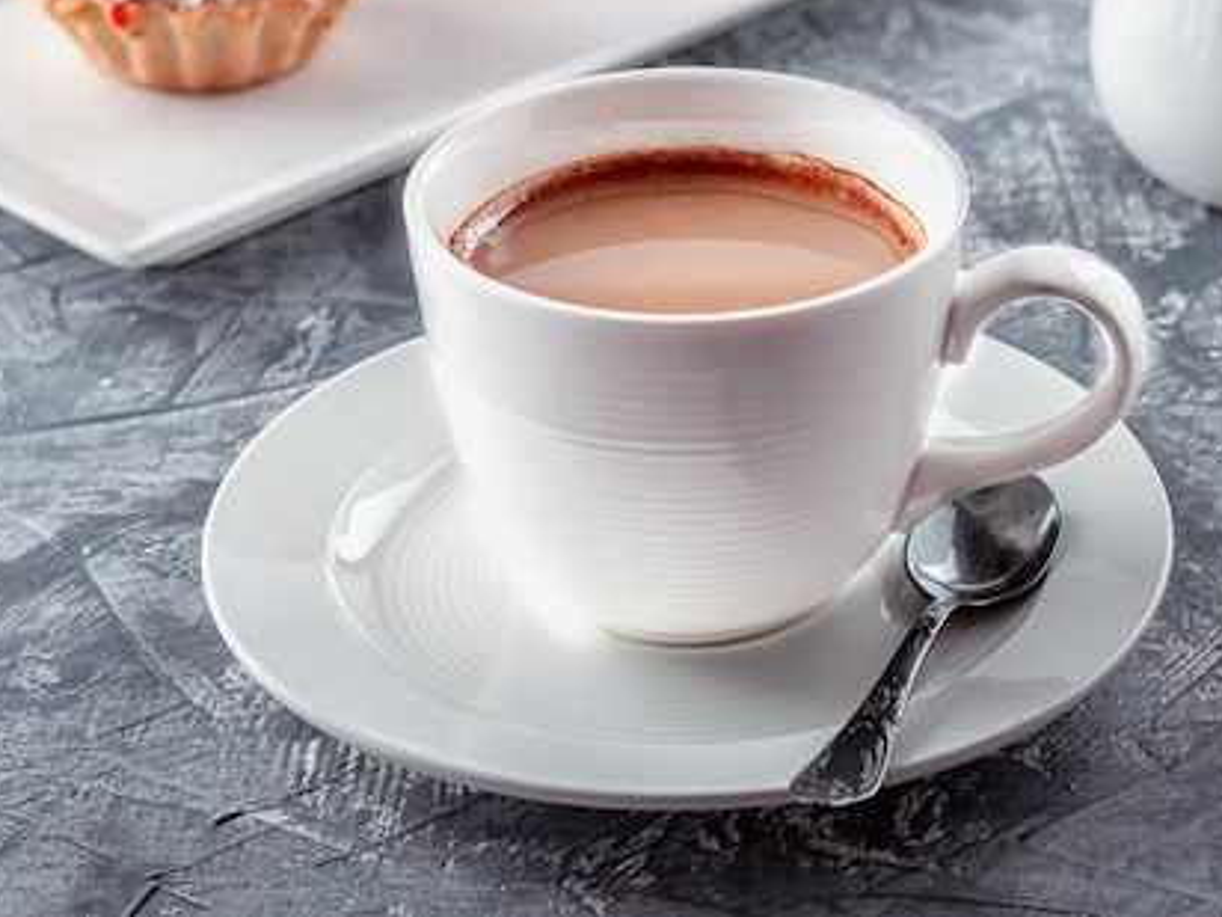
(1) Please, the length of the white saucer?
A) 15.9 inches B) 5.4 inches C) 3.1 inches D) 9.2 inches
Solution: B
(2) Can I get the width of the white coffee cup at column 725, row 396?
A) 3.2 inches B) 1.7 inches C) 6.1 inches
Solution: A
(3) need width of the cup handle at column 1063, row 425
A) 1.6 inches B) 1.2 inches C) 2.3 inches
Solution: B
